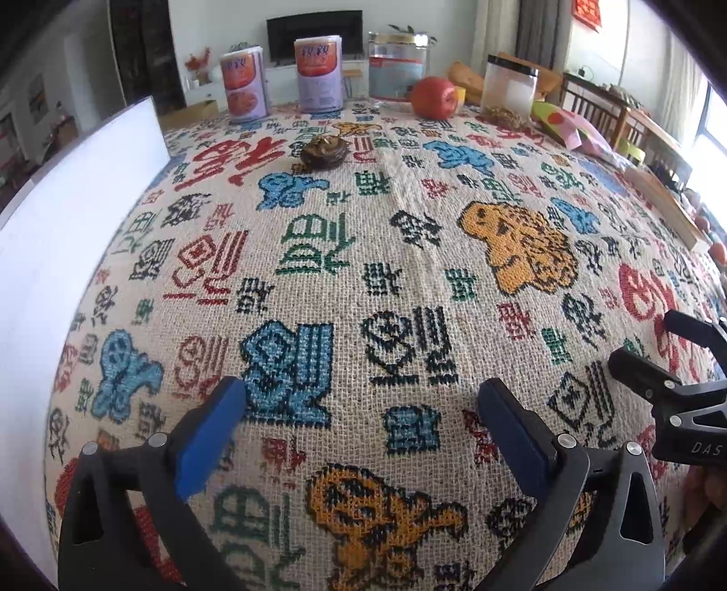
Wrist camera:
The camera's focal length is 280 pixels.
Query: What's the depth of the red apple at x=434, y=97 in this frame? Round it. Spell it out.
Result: Twenty-eight centimetres.
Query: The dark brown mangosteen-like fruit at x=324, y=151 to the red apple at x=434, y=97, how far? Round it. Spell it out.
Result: Twenty centimetres.
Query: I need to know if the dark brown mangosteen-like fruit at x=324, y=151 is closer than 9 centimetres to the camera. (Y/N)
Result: N.
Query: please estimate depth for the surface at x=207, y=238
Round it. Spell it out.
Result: Seventeen centimetres.
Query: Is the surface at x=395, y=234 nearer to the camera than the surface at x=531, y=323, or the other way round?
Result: The surface at x=531, y=323.
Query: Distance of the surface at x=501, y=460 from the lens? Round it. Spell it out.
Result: Nine centimetres.
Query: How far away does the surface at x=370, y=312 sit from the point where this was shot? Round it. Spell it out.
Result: Thirteen centimetres.
